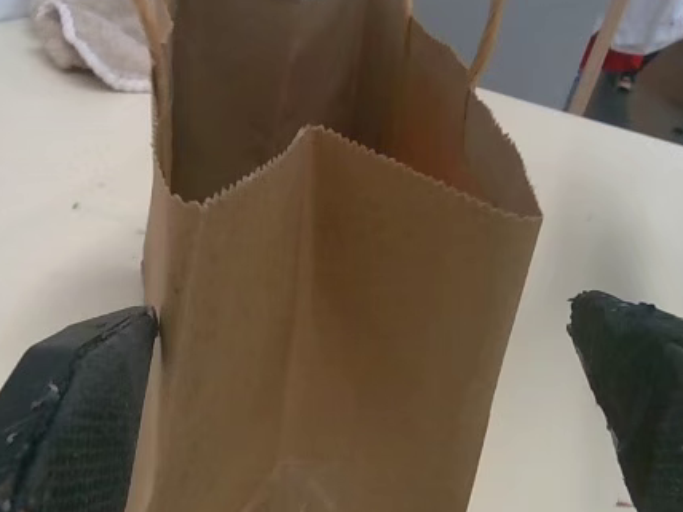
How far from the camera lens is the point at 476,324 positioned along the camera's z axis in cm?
13.1

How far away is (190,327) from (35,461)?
0.042m

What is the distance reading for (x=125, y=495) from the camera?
0.270 feet

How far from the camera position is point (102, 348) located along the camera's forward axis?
0.077 metres

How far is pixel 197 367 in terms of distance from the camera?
0.347 ft

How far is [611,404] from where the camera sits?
3.58 inches

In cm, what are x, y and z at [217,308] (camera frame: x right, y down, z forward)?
(-2.1, 0.9, 10.4)

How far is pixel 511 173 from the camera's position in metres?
0.130

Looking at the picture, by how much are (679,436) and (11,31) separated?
0.644 meters

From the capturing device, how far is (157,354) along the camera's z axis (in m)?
0.101

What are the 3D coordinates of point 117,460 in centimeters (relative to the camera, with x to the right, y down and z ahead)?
(-2.8, 2.6, 7.8)

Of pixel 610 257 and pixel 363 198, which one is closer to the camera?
pixel 363 198

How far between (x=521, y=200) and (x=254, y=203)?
2.07 inches

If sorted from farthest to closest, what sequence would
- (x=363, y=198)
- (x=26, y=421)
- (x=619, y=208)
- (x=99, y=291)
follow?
(x=619, y=208) → (x=99, y=291) → (x=363, y=198) → (x=26, y=421)

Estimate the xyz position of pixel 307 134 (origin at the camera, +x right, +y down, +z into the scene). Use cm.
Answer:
(-0.6, -2.3, 11.9)

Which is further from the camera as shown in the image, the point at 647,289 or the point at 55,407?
the point at 647,289

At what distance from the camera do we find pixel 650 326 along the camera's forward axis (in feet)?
0.273

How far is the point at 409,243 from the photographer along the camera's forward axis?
0.127m

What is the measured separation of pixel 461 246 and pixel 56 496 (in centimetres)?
8.3

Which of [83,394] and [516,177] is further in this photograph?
[516,177]

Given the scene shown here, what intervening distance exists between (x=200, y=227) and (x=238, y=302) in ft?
0.066

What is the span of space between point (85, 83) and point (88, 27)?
0.157ft

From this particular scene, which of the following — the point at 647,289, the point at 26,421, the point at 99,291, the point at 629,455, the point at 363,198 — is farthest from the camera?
the point at 647,289
